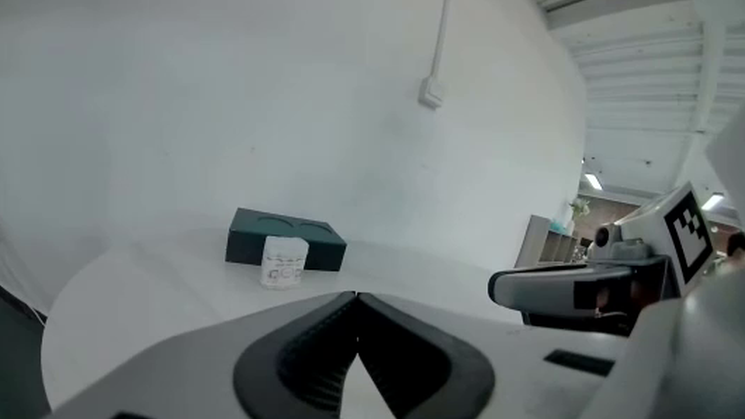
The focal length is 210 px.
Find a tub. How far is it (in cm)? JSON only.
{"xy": [283, 262], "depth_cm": 32.0}
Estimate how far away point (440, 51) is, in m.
0.70
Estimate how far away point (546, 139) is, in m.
1.08
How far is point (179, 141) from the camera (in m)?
0.47
